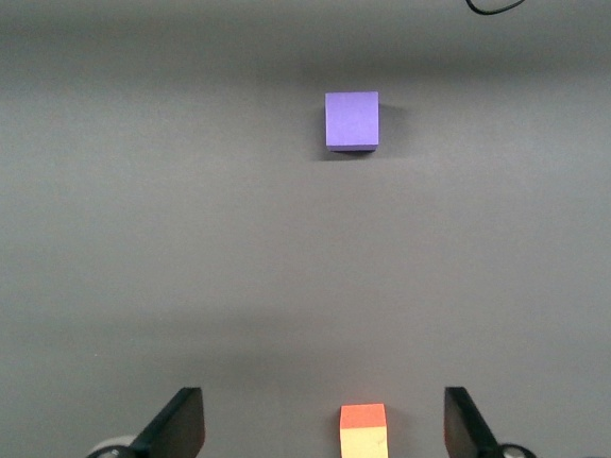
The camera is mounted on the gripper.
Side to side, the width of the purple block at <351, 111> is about 0.06 metres.
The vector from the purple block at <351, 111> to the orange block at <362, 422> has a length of 0.39 metres.
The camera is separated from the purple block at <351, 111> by 0.47 metres.
